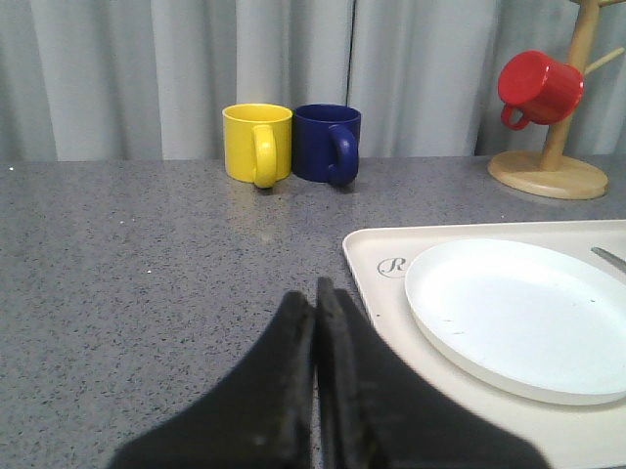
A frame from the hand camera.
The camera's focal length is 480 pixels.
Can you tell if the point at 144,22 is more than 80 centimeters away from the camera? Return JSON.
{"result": false}
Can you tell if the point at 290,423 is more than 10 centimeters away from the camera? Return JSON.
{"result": false}
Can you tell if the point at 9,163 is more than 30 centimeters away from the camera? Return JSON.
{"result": true}
